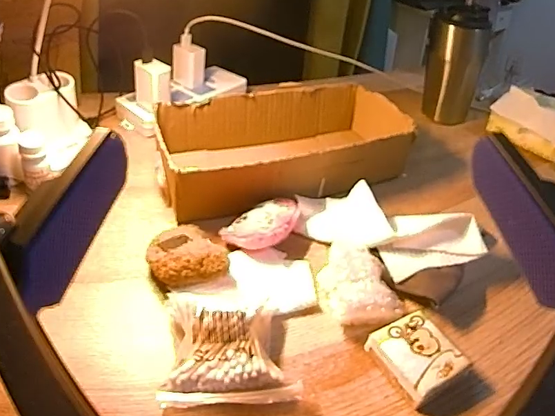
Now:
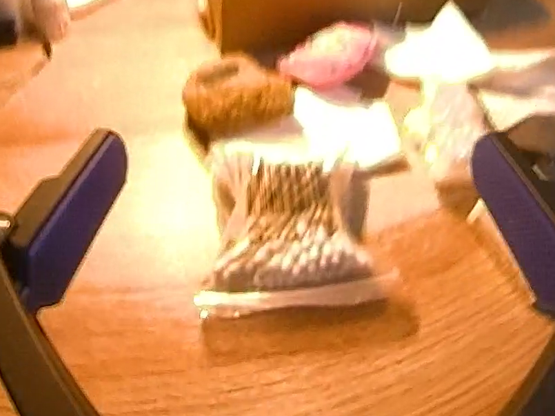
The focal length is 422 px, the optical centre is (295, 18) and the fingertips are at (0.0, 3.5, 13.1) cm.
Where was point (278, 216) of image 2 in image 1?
[214, 345]
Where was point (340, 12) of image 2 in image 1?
[270, 189]
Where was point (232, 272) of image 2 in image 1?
[182, 379]
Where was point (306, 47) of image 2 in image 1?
[241, 222]
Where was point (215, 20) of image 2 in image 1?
[171, 194]
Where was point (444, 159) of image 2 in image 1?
[344, 305]
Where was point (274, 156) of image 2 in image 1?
[212, 305]
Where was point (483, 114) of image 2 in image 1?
[381, 270]
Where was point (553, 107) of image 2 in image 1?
[445, 261]
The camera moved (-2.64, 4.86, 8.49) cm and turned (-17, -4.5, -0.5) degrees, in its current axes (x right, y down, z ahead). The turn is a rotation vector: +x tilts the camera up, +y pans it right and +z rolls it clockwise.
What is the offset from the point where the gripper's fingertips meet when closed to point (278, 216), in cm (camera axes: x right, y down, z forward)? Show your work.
In image 1: (214, 345)
Lens distortion: too large to triangulate
Depth by eye ≈ 17.0 cm
Right of the camera ≈ -0.7 cm
Down from the camera ≈ 8.6 cm
From the fingertips = (right, down, depth) - fingertips = (-0.7, 8.6, 17.0) - (0.0, 3.5, 13.1) = (-0.7, 5.1, 3.9) cm
Between the fingers? no
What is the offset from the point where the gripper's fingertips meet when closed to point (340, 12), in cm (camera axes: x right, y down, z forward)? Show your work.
In image 1: (270, 189)
Lens distortion: too large to triangulate
Depth by eye ≈ 31.2 cm
Right of the camera = (x - centre x) × depth / focal length = (340 - 295) × 31.2 / 422 = 3.3 cm
Down from the camera = (y - centre y) × depth / focal length = (12 - 18) × 31.2 / 422 = -0.4 cm
From the fingertips = (right, down, depth) - fingertips = (3.3, -0.4, 31.2) - (0.0, 3.5, 13.1) = (3.3, -3.9, 18.1) cm
Between the fingers? no
